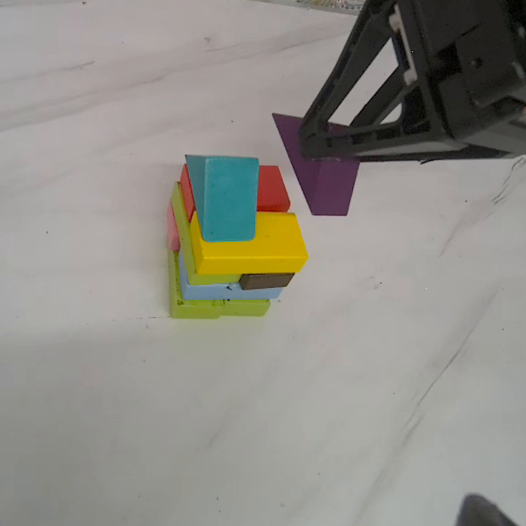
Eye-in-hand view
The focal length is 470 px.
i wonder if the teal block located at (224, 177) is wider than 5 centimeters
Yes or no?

No

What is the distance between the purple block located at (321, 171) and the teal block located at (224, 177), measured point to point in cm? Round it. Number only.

5

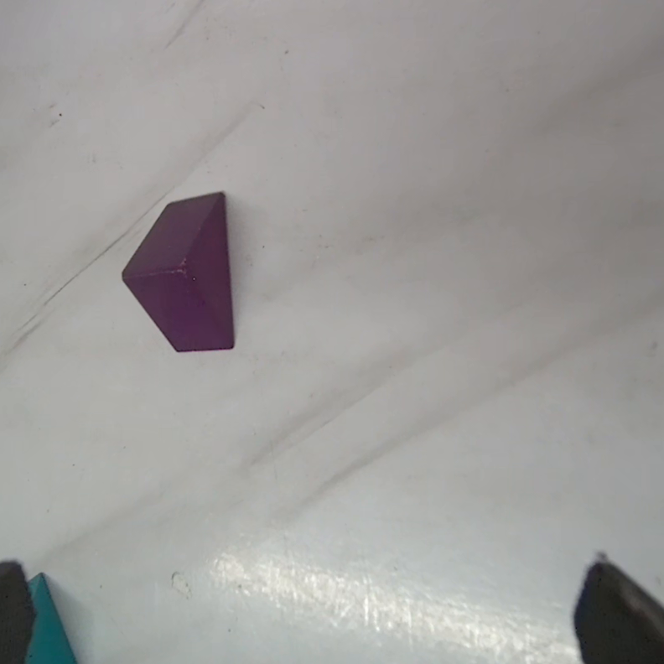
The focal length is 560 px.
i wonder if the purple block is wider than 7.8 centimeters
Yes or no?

No

